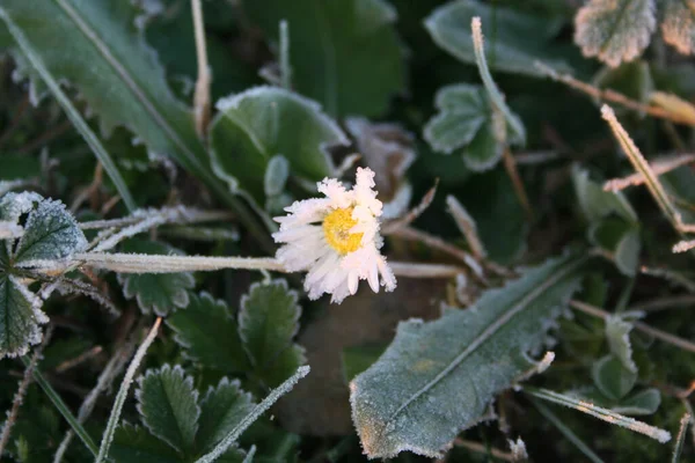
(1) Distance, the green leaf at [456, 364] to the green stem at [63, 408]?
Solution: 64 millimetres
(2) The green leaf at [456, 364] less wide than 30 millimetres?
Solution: yes
